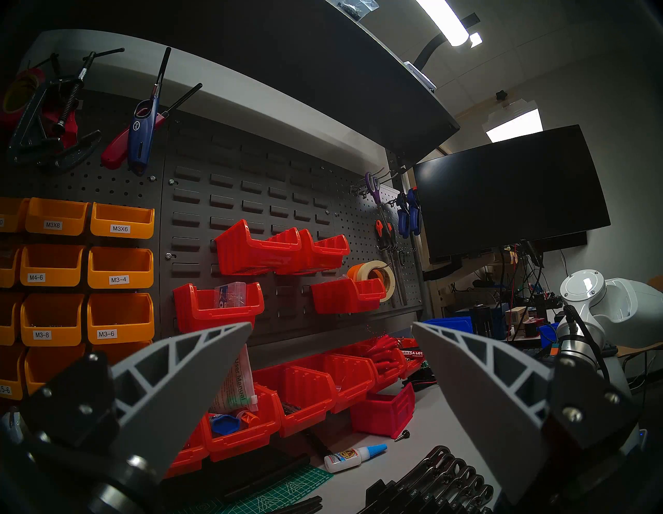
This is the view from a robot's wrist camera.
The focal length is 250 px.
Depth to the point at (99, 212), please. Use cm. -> 32.1 centimetres
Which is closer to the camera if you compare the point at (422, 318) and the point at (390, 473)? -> the point at (390, 473)
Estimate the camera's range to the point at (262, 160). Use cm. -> 63.4 centimetres
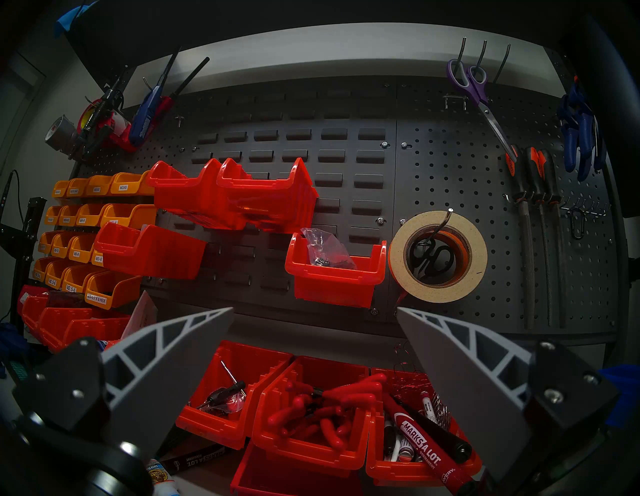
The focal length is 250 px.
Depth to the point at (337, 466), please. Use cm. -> 18.2 centimetres
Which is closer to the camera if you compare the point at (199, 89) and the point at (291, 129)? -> the point at (291, 129)
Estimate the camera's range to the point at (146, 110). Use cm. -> 44.3 centimetres
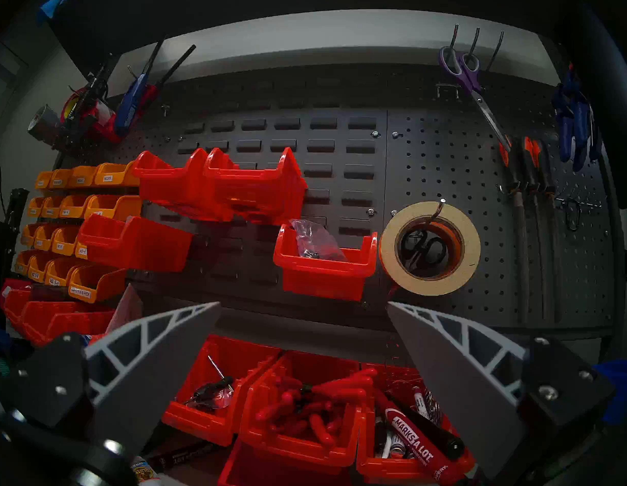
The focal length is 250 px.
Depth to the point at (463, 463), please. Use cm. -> 16.1 centimetres
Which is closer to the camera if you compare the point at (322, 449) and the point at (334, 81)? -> the point at (322, 449)
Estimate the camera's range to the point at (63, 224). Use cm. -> 46.5 centimetres
